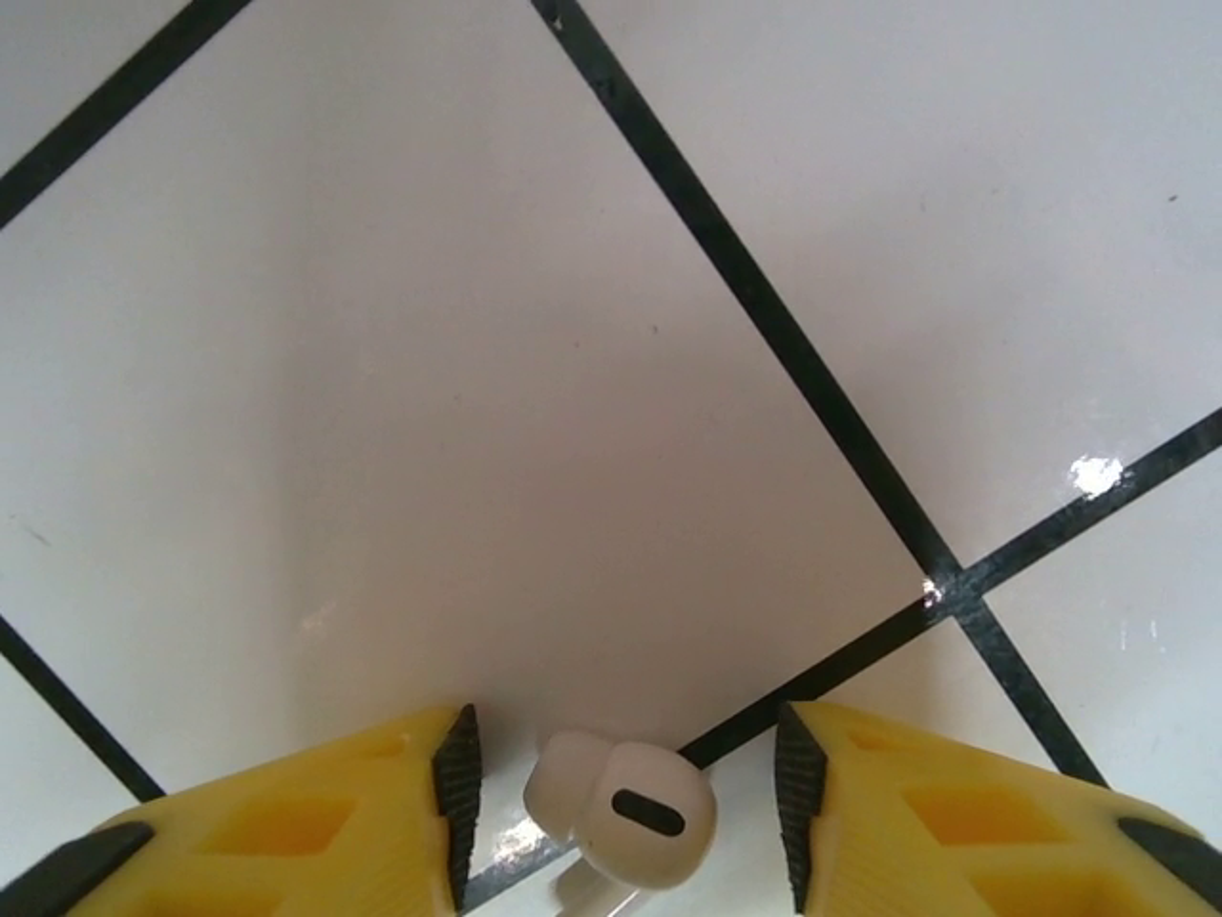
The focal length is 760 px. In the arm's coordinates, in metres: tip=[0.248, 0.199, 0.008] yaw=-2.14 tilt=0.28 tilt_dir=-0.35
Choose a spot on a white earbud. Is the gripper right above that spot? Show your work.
White earbud: pixel (638, 810)
Spot straight below the gripper: (627, 744)
Gap right in the image ≈ 0.002 m
Gap up in the image ≈ -0.003 m
Image right, in the arm's axes = (cos(yaw), sin(yaw)) = (cos(-2.14), sin(-2.14)) = (-0.539, -0.842)
Image up, in the arm's axes = (-sin(yaw), cos(yaw)) = (0.842, -0.539)
Move = gap right × image right + gap up × image up = 0.002 × (-0.539, -0.842) + (-0.003) × (0.842, -0.539) = (-0.004, 0.000) m
New position = tip + move = (0.248, 0.199) + (-0.004, 0.000) = (0.244, 0.199) m
Distance to move = √((-0.004)² + 0.000²) = 0.004 m
Lined up (within 0.02 m)? 0.004 < 0.02, so yes
